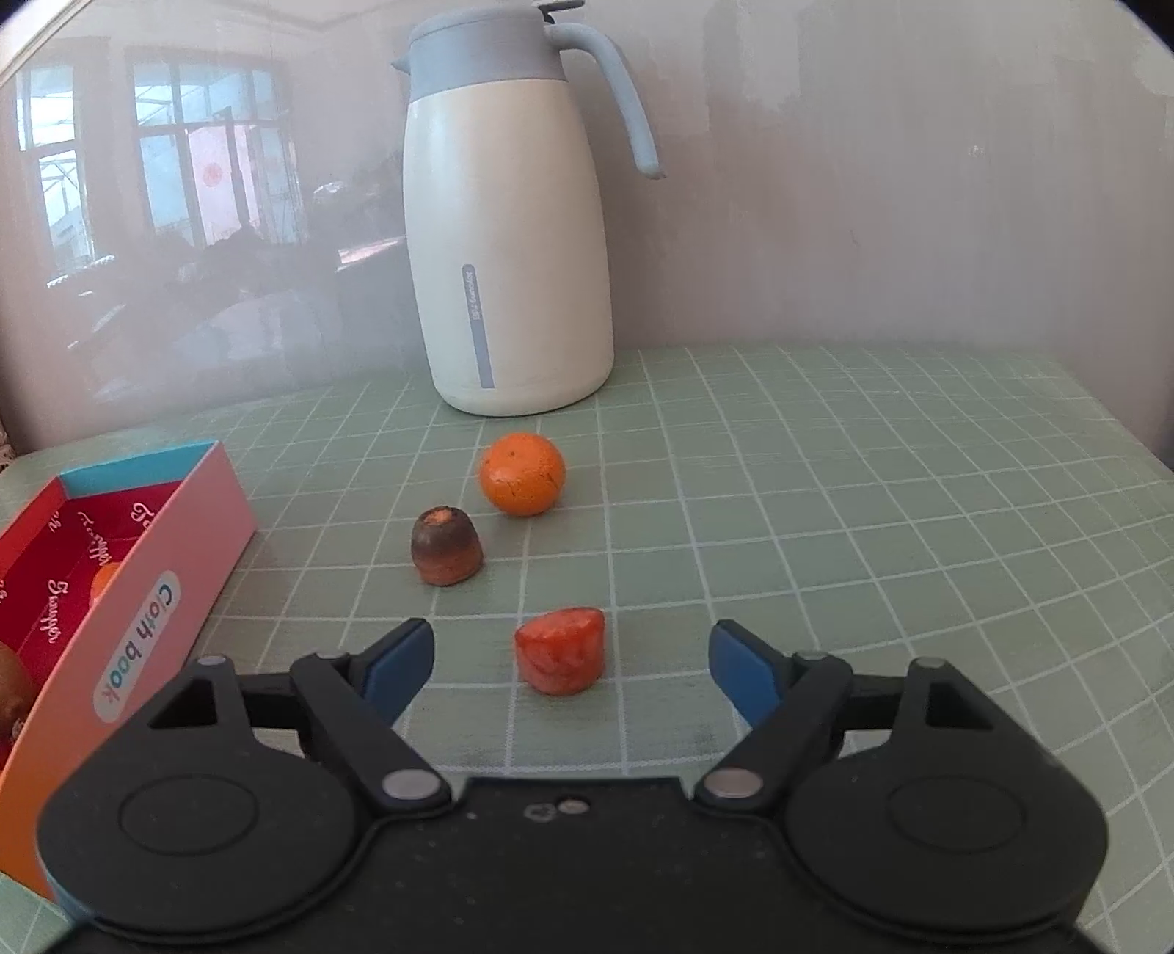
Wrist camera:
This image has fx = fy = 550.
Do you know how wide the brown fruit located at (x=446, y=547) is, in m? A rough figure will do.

0.03

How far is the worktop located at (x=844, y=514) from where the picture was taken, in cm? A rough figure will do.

24

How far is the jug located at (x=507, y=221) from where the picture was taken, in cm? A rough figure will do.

28

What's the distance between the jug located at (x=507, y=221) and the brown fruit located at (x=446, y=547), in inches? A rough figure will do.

7

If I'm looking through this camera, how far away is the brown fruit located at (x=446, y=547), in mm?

219

